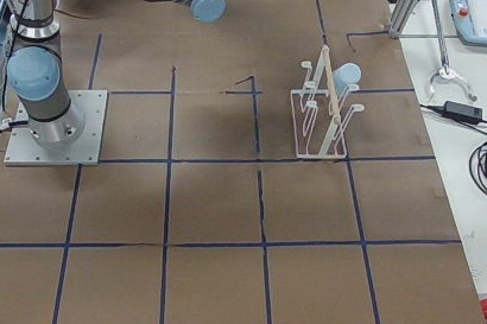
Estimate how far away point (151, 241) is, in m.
1.068
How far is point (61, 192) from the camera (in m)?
1.135
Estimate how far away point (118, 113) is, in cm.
126.2
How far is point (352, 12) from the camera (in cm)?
146.0
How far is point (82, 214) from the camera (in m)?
1.107
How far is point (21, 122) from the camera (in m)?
1.220
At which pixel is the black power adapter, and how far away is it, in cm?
(459, 109), 133.0 cm
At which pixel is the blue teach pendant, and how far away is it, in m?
(481, 17), 1.518 m
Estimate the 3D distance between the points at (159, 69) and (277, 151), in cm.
45.5
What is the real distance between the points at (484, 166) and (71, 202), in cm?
114.2
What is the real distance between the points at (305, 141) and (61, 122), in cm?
65.3
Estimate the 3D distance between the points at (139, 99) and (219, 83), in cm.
24.1
